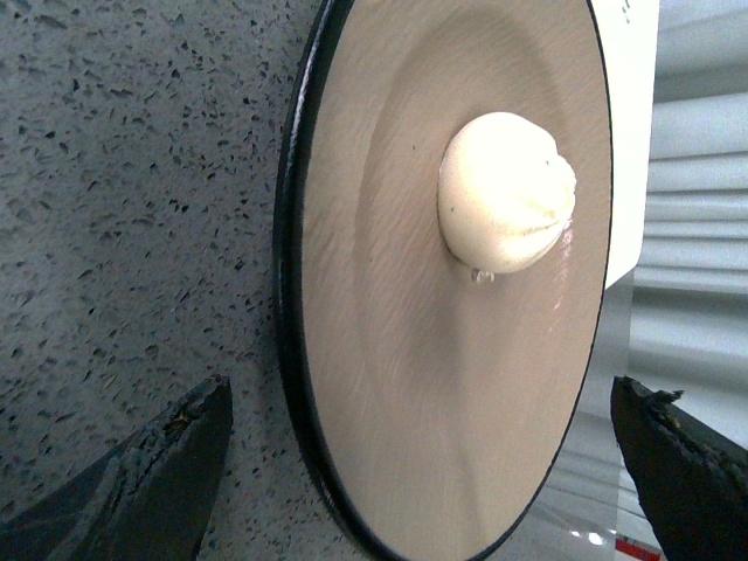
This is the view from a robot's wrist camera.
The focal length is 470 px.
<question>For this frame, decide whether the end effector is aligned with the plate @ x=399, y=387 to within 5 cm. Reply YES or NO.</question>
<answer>YES</answer>
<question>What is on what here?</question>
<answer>A pale, rounded, bun-like item is on a dark-rimmed plate.</answer>
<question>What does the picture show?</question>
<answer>A close view of a pale, bun-like item on a beige plate with a dark rim, resting on a speckled grey surface, with dark gripper tips at the lower edges.</answer>
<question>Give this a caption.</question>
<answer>Pale round item on a plate</answer>
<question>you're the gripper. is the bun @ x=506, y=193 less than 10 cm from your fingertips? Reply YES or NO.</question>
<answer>YES</answer>
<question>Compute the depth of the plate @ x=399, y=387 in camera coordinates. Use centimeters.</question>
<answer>roughly 15.0 cm</answer>
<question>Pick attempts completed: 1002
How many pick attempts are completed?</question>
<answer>1002 pick attempts have been completed.</answer>
